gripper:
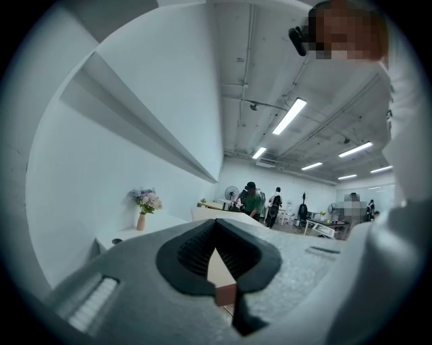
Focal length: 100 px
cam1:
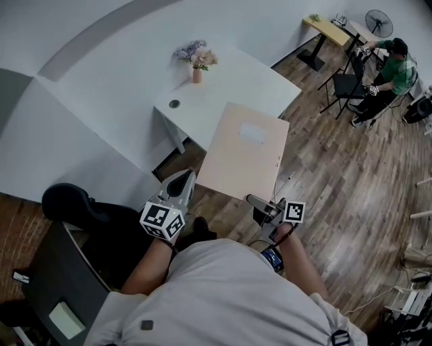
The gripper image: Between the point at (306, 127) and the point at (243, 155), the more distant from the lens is the point at (243, 155).
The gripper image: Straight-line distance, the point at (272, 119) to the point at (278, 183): 3.53 m.
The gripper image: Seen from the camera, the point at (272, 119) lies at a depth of 2.41 m.
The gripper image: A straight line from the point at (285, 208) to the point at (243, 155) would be 3.49 m long.
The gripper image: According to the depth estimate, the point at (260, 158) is 4.73 m from the camera.
